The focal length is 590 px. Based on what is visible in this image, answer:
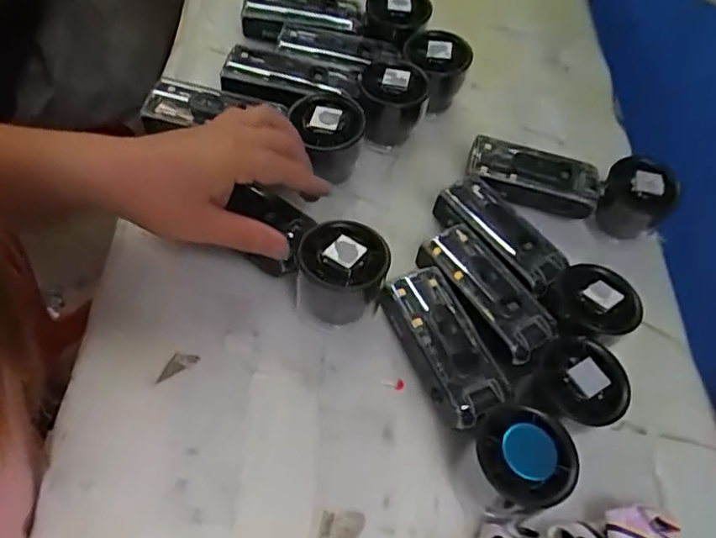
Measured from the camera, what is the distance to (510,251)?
1.459 feet

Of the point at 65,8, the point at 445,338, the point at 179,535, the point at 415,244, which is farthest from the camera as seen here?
the point at 65,8

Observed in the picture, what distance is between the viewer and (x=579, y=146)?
2.339ft

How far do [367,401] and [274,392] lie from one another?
6.1 centimetres

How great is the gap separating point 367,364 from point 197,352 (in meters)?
0.112

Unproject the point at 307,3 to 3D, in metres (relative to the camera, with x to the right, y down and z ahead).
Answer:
(-0.045, -0.240, 0.535)

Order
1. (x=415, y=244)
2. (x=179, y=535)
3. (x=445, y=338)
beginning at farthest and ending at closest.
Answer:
(x=415, y=244), (x=445, y=338), (x=179, y=535)

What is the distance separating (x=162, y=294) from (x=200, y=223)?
0.070m

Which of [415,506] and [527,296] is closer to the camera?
[415,506]

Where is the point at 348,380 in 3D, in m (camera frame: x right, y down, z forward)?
(-0.006, 0.074, 0.393)

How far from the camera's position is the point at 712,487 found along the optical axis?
41.1cm

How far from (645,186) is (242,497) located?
1.249 ft

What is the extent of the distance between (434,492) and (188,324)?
190mm

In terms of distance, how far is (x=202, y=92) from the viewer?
0.452m

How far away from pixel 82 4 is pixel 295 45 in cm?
36.4

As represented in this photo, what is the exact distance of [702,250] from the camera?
3.822 feet

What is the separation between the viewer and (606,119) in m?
0.645

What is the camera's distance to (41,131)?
1.196 feet

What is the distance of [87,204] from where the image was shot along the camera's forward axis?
1.212ft

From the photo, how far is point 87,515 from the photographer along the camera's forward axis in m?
0.324

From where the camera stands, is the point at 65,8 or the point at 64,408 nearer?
the point at 64,408

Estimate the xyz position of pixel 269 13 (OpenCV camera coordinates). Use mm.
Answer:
(-80, -229, 531)
